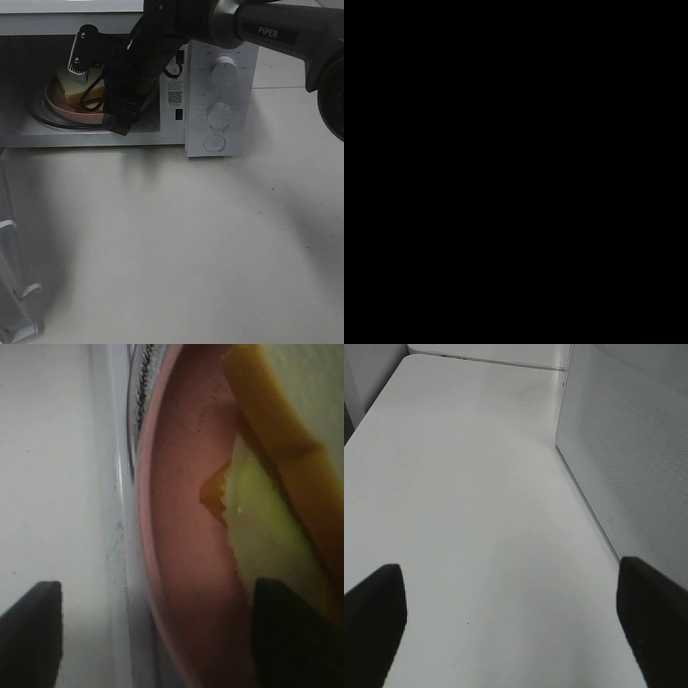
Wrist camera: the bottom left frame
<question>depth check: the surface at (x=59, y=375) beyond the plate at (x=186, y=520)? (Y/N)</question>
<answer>Y.</answer>
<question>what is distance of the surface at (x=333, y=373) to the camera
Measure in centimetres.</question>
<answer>13.5</answer>
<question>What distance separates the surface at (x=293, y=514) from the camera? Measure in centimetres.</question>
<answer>15.2</answer>
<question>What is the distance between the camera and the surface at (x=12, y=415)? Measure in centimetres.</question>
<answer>20.0</answer>
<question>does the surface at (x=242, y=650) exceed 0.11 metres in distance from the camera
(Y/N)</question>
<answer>Y.</answer>
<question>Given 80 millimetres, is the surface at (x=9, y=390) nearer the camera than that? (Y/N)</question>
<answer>N.</answer>
